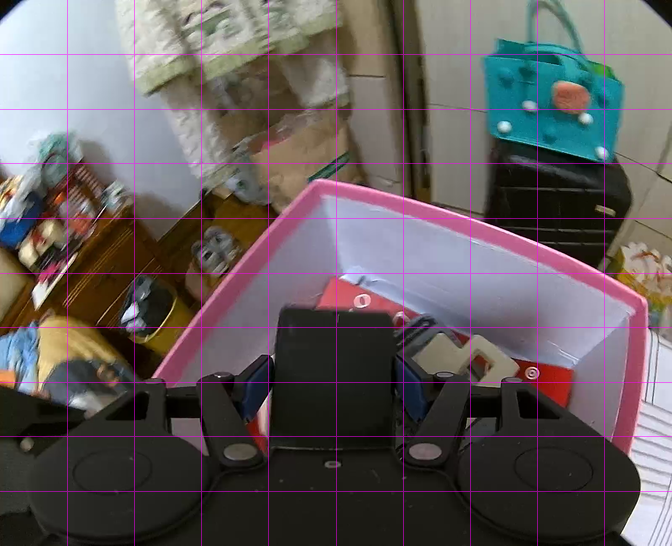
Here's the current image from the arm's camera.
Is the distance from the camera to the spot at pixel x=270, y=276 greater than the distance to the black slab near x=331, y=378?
Yep
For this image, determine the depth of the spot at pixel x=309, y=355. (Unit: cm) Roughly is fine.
12 cm
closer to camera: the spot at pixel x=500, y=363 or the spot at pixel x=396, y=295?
The spot at pixel x=500, y=363
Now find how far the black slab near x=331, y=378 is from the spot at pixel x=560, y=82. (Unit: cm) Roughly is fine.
63 cm
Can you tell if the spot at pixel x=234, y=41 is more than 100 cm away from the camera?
Nope
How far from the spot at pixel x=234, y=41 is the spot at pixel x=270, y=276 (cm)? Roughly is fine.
70 cm
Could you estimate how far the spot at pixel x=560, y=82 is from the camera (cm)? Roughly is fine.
36 cm
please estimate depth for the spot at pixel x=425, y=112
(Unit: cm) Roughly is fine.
87 cm
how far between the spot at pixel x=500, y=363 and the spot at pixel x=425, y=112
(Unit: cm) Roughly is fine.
96 cm
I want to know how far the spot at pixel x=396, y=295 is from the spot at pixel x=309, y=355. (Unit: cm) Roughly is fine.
12 cm
